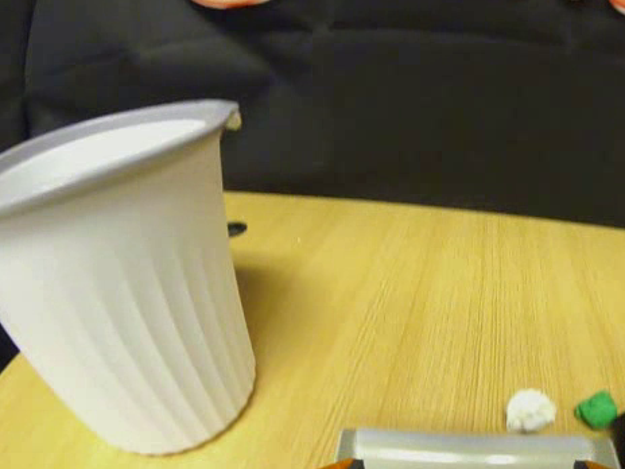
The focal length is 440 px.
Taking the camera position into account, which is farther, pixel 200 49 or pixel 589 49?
pixel 200 49

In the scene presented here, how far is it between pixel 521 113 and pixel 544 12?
0.525ft

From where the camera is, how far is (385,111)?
0.56 meters

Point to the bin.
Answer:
(108, 276)

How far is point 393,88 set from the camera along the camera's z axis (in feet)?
1.75

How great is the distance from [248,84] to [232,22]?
0.11 m

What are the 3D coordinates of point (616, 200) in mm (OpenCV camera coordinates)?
(429, -69, 508)

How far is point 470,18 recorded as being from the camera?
443mm

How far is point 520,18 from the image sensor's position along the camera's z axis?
0.42 m

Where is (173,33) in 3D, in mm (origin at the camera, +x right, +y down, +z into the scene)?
(-242, -343, 575)

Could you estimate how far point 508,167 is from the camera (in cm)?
54.5

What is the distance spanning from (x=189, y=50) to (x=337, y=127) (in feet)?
0.90

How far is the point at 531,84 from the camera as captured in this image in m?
0.47

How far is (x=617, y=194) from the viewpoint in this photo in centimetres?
50.3

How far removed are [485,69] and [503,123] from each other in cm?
8.8

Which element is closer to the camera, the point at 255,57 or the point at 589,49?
the point at 589,49

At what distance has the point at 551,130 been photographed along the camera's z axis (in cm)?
49.1
